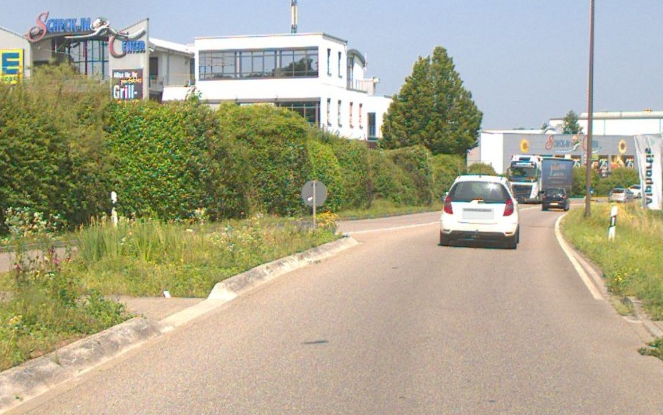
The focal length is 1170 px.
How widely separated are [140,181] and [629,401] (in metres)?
25.3

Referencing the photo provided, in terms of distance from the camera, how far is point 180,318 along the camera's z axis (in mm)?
12486

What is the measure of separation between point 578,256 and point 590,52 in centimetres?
1416

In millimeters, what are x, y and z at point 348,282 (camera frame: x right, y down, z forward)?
(241, 1002, 16560)

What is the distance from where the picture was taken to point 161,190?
109 feet

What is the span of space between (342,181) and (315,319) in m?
37.2

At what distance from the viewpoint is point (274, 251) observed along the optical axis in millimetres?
19530

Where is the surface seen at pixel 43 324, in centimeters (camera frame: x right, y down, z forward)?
(-257, 99, 1037)

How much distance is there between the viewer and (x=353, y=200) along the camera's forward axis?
2068 inches

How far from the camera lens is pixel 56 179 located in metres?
28.0

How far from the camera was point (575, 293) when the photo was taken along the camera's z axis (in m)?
15.8

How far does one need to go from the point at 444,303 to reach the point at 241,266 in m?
3.64

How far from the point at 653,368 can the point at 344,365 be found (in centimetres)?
250

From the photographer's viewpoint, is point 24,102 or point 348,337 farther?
point 24,102

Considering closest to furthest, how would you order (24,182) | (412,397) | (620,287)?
(412,397) < (620,287) < (24,182)

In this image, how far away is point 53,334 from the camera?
979 centimetres

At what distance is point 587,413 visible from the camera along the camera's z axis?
7.78m

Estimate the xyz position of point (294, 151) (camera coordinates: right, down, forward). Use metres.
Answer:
(-1.37, -1.95, 42.73)

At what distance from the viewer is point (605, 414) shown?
7.74 metres

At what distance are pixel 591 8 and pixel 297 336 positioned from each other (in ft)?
86.9

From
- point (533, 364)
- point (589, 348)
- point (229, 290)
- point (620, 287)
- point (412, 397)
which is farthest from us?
point (620, 287)

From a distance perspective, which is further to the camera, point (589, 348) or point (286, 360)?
point (589, 348)

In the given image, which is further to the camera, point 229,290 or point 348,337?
point 229,290
